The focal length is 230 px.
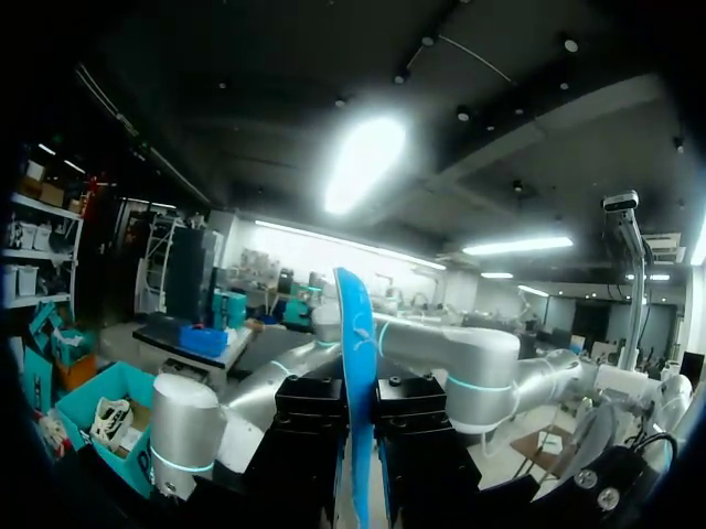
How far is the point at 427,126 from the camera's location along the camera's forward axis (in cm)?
222.5

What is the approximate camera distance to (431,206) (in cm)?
419.9

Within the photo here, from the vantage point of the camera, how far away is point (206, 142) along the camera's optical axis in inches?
116.53

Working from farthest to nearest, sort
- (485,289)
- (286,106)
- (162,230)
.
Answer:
1. (485,289)
2. (162,230)
3. (286,106)

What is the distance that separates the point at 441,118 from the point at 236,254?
5.82m

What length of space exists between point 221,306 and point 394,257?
16.280 ft

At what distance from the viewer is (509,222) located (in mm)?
3763

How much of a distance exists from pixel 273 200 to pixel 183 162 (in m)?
2.68

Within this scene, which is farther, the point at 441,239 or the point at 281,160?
the point at 441,239

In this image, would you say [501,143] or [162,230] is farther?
[162,230]

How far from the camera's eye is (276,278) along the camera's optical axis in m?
5.95

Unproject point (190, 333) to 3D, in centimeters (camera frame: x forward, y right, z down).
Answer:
(116.2, -108.2, 39.4)

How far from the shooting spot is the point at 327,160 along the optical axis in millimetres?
3387

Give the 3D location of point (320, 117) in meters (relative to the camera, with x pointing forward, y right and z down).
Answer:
(2.364, -0.481, -1.882)

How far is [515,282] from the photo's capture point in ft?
19.00

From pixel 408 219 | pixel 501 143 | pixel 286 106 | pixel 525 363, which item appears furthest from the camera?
pixel 408 219

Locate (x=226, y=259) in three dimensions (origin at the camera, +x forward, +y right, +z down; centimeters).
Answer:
(561.3, -362.4, -33.2)

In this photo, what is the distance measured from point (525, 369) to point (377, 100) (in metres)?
2.59

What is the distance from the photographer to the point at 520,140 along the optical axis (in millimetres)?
1512

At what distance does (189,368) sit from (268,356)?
70.6cm

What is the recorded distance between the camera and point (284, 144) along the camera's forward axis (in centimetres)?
306.1

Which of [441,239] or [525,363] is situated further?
[441,239]

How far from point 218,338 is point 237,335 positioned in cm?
47.2
